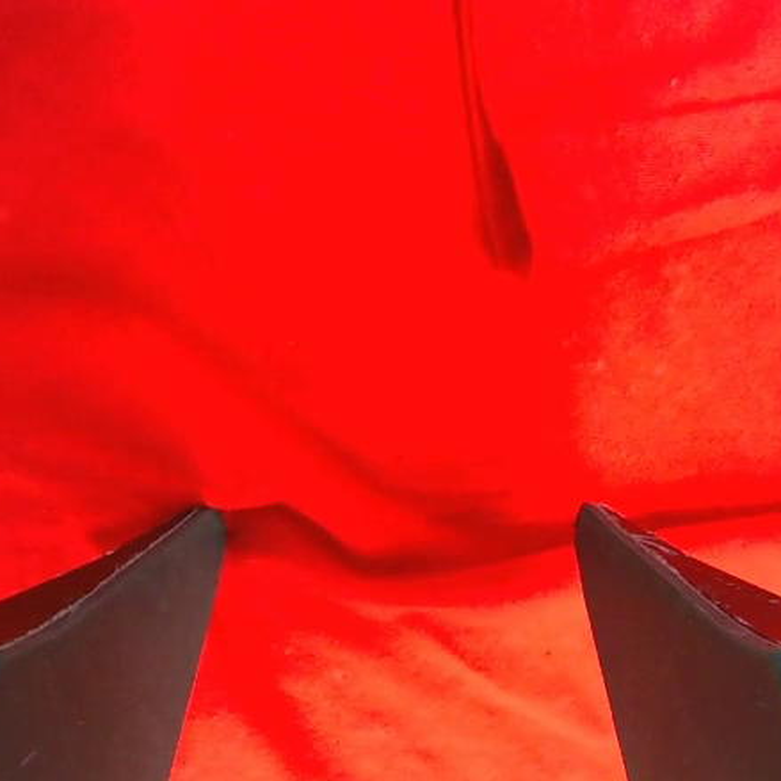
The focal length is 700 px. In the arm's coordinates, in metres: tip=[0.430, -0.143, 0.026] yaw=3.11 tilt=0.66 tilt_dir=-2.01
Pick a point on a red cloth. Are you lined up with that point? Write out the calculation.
Red cloth: at (159, 265)
Spot straight below the gripper: (387, 509)
Gap right in the picture ~ -0.044 m
Gap up in the picture ~ 0.053 m
Picture right, in the arm's axes = (cos(yaw), sin(yaw)) = (cos(3.11), sin(3.11)) = (-1.000, 0.032)
Picture up, in the arm's axes = (-sin(yaw), cos(yaw)) = (-0.032, -1.000)
Move = gap right * picture right + gap up * picture up = -0.044 * (-1.000, 0.032) + 0.053 * (-0.032, -1.000) = (0.042, -0.054) m
Goal = tip + move = (0.430, -0.143) + (0.042, -0.054) = (0.472, -0.197) m
Length of the move = sqrt(0.042**2 + (-0.054)**2) = 0.068 m
Lined up (within 0.02 m)? 0.068 >= 0.02, so no
